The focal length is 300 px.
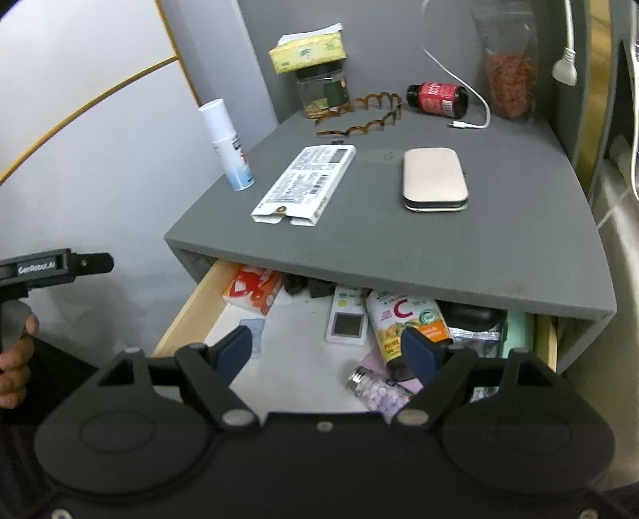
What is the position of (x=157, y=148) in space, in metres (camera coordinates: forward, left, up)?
(0.425, 0.291, 0.208)

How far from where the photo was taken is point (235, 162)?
338 millimetres

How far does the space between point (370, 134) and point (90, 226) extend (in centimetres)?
44.4

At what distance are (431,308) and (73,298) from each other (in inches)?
19.61

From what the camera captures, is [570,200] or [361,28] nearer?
[570,200]

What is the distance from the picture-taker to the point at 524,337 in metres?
0.254

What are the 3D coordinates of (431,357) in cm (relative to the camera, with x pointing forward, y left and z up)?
(9.3, -3.6, -3.0)

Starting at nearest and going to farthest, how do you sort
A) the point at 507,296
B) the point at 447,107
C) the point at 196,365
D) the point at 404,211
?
1. the point at 196,365
2. the point at 507,296
3. the point at 404,211
4. the point at 447,107

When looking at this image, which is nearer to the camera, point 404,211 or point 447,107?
point 404,211

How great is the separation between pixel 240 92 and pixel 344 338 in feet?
1.875

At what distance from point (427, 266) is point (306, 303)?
0.679ft

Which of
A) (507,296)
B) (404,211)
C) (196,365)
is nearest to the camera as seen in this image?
(196,365)

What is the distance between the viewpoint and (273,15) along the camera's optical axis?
0.424m

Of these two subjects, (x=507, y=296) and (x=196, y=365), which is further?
(x=507, y=296)

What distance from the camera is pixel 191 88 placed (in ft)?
1.412

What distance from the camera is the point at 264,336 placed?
374 millimetres

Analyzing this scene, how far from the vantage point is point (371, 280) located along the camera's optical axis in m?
0.226

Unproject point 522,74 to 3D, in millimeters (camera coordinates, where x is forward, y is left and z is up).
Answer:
(284, -276, 274)

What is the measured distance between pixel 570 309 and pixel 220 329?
40.5cm

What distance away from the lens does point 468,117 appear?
376 mm

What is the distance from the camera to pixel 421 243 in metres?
0.233

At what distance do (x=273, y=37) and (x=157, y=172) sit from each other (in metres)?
0.355

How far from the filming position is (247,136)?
0.650 m
